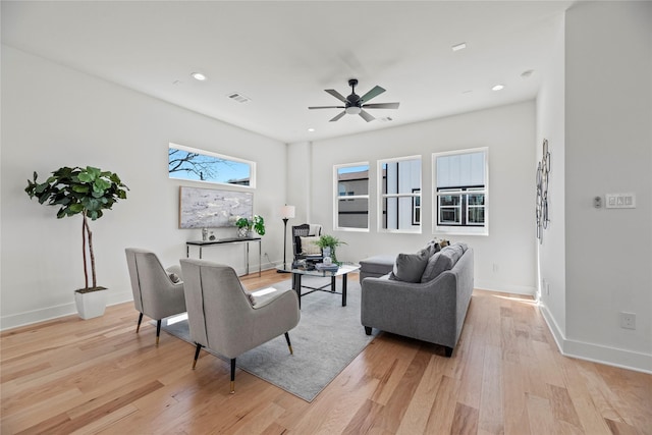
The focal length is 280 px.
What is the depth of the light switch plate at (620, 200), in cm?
224.4
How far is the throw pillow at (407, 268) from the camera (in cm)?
268.4
